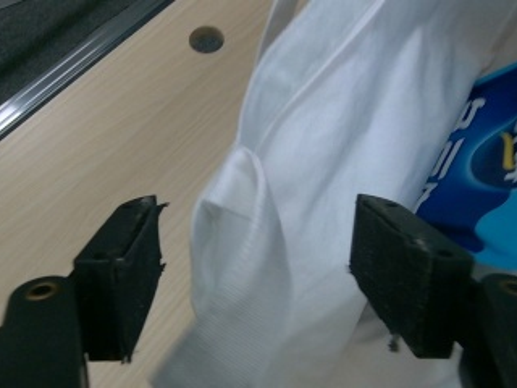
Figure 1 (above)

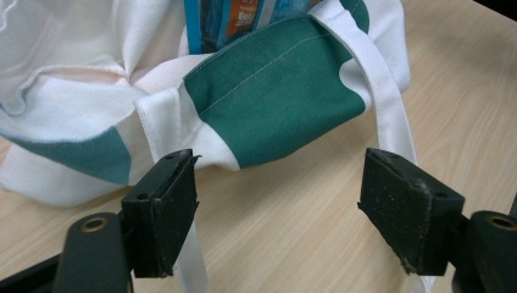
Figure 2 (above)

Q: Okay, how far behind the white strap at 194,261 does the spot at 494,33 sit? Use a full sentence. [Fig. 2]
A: Seen from the camera, the spot at 494,33 lies further off than the white strap at 194,261 by about 21.3 cm.
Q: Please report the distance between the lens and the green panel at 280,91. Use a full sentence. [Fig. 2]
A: The z-distance from the camera to the green panel at 280,91 is 17.2 cm.
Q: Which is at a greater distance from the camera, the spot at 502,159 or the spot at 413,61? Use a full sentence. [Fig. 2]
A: Out of the spot at 502,159 and the spot at 413,61, the one further from the camera is the spot at 413,61.
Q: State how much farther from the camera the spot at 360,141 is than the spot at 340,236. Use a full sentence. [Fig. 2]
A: From the viewpoint, the spot at 360,141 is farther than the spot at 340,236 by approximately 4.8 cm.
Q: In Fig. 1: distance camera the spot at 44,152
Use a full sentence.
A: Measured from the camera, the spot at 44,152 is 41.2 cm away.
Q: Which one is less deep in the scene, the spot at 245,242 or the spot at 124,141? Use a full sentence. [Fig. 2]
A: Between the spot at 245,242 and the spot at 124,141, the lens is nearest to the spot at 124,141.
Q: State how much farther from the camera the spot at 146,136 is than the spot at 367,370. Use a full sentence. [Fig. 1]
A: The front-to-back separation from the spot at 367,370 back to the spot at 146,136 is 6.7 cm.
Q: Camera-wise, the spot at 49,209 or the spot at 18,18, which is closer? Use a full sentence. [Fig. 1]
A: Between the spot at 49,209 and the spot at 18,18, the one closer to the camera is the spot at 49,209.
